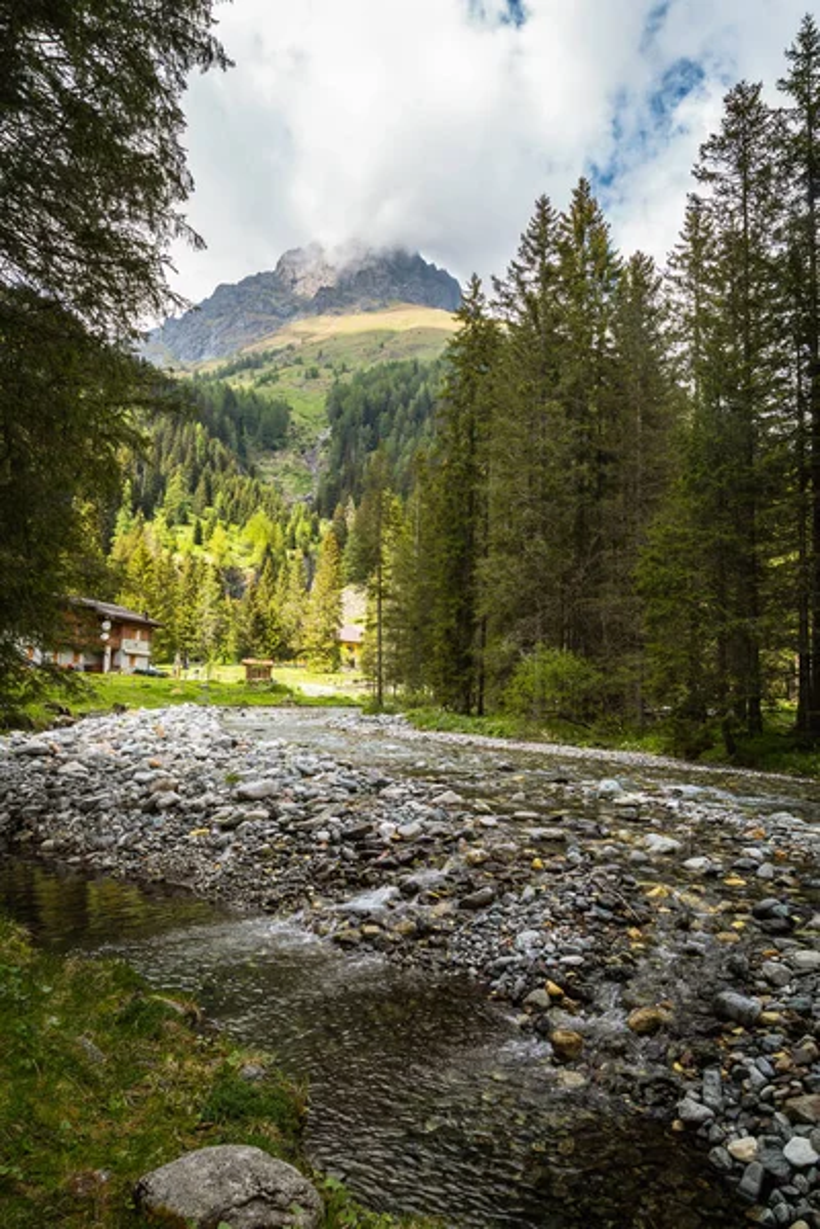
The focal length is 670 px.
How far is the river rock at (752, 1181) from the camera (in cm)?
350.9
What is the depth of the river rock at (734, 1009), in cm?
481.6
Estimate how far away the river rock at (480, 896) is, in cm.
699.2
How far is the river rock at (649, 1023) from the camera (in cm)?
482.8
